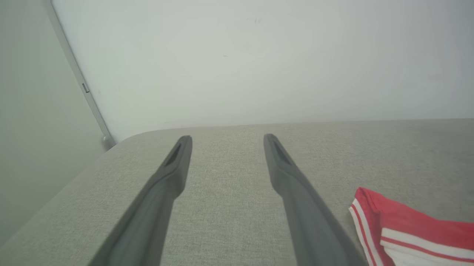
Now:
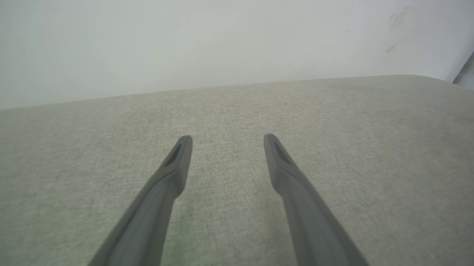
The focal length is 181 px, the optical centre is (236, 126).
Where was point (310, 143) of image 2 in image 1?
[382, 166]
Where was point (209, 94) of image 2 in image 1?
[310, 129]
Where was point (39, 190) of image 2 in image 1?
[245, 168]
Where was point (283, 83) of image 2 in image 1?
[366, 123]
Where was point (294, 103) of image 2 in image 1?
[374, 139]
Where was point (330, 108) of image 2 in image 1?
[402, 145]
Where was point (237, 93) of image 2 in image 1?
[330, 129]
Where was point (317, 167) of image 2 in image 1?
[385, 178]
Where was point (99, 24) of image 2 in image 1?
[236, 79]
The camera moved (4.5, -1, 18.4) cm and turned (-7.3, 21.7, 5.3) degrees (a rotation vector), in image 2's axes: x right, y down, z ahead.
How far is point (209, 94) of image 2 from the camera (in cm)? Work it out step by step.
In image 1: (310, 129)
Lens distortion: small
With the camera's turn undone = (310, 129) rotated by (7.3, -21.7, -5.3) degrees = (237, 103)
Shift in x = 237 - 209 = 28 px
Pixels from centre = 237 - 236 = 1 px
Depth = (focal length · move right - pixels from centre · move ahead) / shift = (181 · 4.5 - 1 · 18.4) / 28 = (814.5 - 18.4) / 28 = 796.1 / 28 = 28.4 cm
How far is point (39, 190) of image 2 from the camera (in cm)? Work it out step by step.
In image 1: (245, 168)
Lens distortion: too large to triangulate
Depth by eye ≈ 12.4 cm
